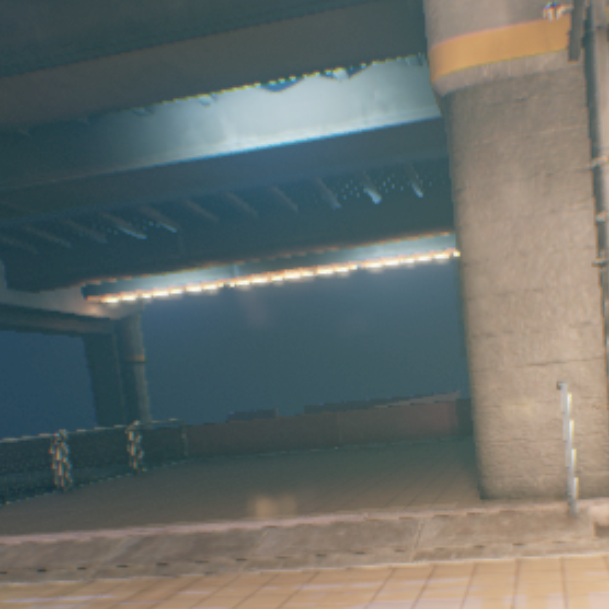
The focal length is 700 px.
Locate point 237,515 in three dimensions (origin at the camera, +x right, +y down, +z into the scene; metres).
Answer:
(-0.79, 2.60, 8.42)

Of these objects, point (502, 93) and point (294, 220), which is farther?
point (294, 220)

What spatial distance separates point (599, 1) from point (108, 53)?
34.0ft

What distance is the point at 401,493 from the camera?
8.59 metres

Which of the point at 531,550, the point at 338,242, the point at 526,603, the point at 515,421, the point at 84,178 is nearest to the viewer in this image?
the point at 526,603

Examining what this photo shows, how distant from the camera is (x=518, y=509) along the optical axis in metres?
6.31

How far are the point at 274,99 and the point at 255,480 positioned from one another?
10.6 metres

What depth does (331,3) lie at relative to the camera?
12991 mm

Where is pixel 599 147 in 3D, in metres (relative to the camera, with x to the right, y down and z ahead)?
(2.38, -1.22, 5.67)

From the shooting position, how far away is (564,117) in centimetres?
752

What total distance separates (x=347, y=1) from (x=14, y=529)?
9.72 metres

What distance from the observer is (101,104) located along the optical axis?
16.2m

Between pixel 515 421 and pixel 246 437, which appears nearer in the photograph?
pixel 515 421

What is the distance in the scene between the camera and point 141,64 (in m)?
14.6

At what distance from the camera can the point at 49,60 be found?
14675mm

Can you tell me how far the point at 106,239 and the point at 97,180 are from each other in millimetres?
12891

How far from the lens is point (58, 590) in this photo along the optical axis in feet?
21.1

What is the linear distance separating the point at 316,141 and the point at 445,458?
31.6 feet

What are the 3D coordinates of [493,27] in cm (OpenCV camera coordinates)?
(203, -279, 780)

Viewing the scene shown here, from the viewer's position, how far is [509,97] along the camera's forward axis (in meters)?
7.73

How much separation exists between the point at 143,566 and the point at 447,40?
625 centimetres

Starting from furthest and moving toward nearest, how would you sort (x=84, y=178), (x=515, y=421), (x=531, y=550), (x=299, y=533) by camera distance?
(x=84, y=178) > (x=515, y=421) > (x=299, y=533) > (x=531, y=550)

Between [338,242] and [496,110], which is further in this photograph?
[338,242]
